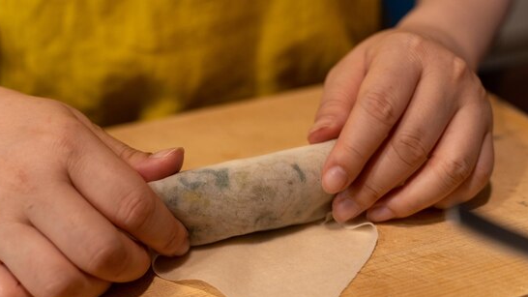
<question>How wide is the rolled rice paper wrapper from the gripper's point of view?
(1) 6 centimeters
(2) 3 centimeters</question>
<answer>2</answer>
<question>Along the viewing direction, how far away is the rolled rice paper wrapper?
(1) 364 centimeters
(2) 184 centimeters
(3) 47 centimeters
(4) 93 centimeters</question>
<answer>3</answer>
